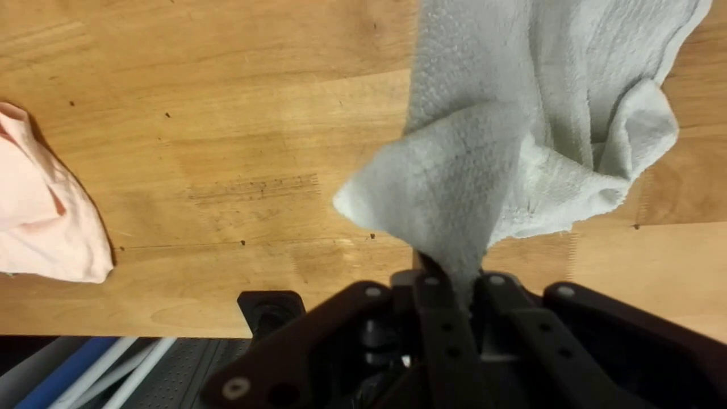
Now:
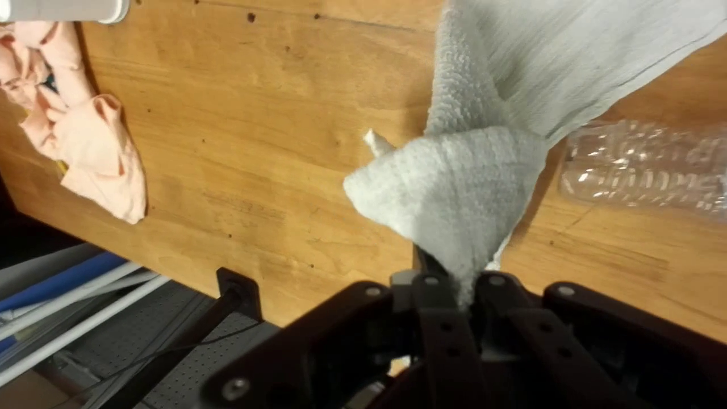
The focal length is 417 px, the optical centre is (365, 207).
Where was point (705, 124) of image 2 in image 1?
out of view
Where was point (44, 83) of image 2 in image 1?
out of view
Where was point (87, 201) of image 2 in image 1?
[26, 278]
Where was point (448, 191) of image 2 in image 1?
moved
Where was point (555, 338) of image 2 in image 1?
on the gripper
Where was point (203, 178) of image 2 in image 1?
[181, 173]
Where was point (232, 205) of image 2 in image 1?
[234, 196]
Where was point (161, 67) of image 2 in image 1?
[69, 22]
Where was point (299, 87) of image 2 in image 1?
out of view
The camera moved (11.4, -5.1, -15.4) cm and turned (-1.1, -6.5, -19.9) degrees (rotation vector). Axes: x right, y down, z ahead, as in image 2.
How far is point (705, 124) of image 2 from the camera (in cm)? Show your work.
Match in image 1: out of view, so can't triangulate
Depth: about 29.7 cm
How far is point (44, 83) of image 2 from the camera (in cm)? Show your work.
Match in image 1: out of view, so can't triangulate
Depth: about 61.0 cm
